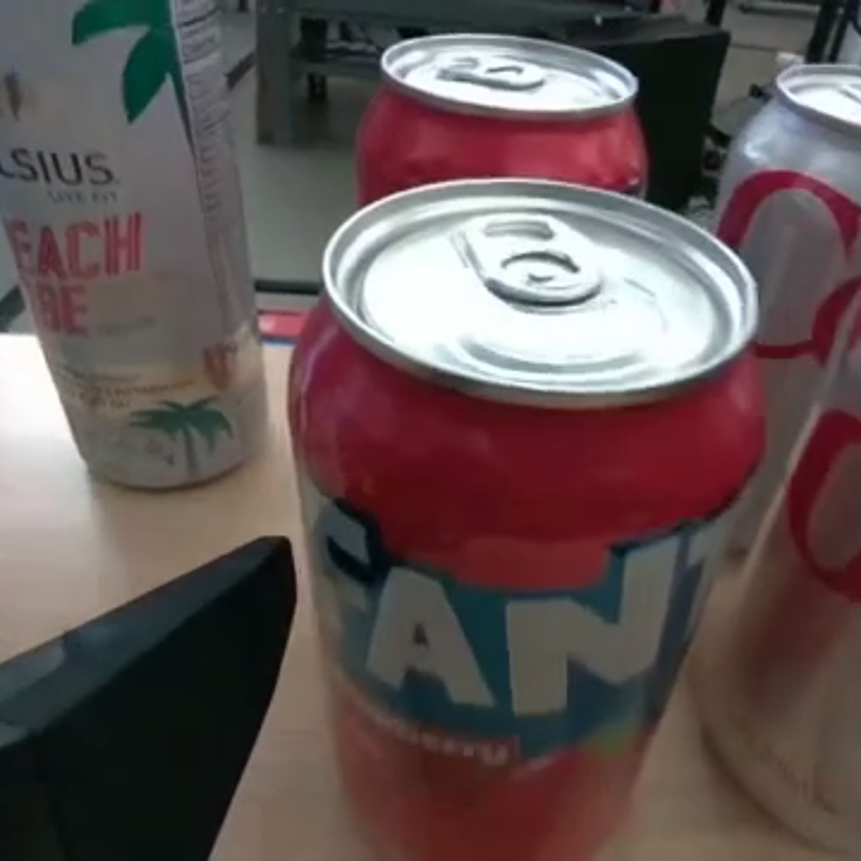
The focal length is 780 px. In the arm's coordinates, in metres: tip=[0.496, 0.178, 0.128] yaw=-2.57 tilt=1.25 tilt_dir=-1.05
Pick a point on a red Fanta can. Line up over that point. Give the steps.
Red Fanta can: pixel (522, 501)
Going straight down, the gripper lands at: (588, 573)
Gap right in the picture ≈ -0.013 m
Gap up in the picture ≈ -0.012 m, after correcting for the viewing angle (in raw pixels, the point is above the landing spot)
Picture right, in the arm's axes = (cos(yaw), sin(yaw)) = (cos(-2.57), sin(-2.57)) = (-0.841, -0.541)
Picture up, in the arm's axes = (-sin(yaw), cos(yaw)) = (0.541, -0.841)
Move = gap right × picture right + gap up × picture up = -0.013 × (-0.841, -0.541) + (-0.012) × (0.541, -0.841) = (0.004, 0.017) m
Target = tip + move = (0.496, 0.178) + (0.004, 0.017) = (0.500, 0.195) m
Length of the move = √(0.004² + 0.017²) = 0.017 m
Lined up before moving (within 0.02 m)? 0.017 < 0.02, so yes
